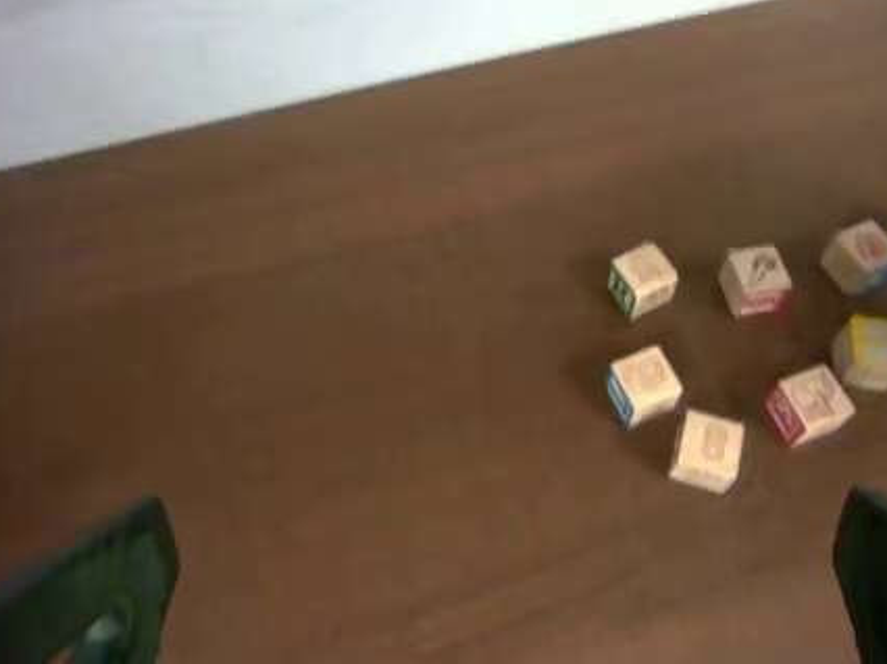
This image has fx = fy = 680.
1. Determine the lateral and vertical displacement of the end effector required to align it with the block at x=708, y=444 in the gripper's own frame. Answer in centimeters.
10.4 centimeters right / 15.6 centimeters down
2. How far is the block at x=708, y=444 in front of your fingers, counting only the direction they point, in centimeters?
21.2 centimeters
